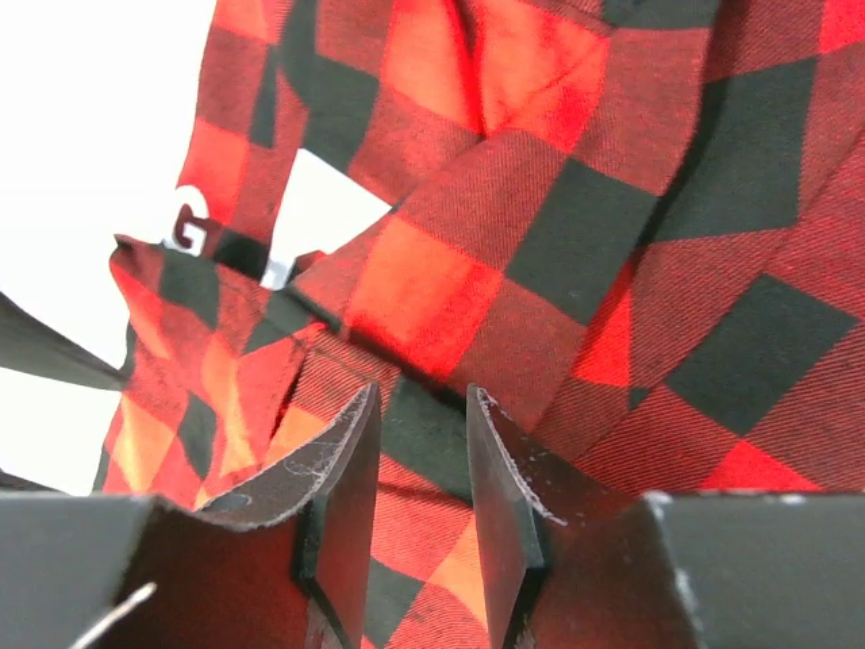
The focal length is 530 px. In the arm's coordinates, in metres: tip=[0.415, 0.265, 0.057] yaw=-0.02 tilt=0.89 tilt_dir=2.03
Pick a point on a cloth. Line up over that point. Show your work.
Cloth: pixel (619, 237)
Spot straight below the gripper: (456, 385)
Gap right in the image: about 0.046 m
Gap up in the image: about 0.046 m
Image right, in the arm's axes = (cos(yaw), sin(yaw)) = (cos(-0.02), sin(-0.02)) = (1.000, -0.020)
Image up, in the arm's axes = (-sin(yaw), cos(yaw)) = (0.020, 1.000)
Move = gap right * image right + gap up * image up = 0.046 * (1.000, -0.020) + 0.046 * (0.020, 1.000) = (0.047, 0.045) m
Target = tip + move = (0.415, 0.265) + (0.047, 0.045) = (0.462, 0.310) m
Length of the move = sqrt(0.047^2 + 0.045^2) = 0.065 m
Lined up before moving (within 0.02 m)? 0.065 >= 0.02, so no
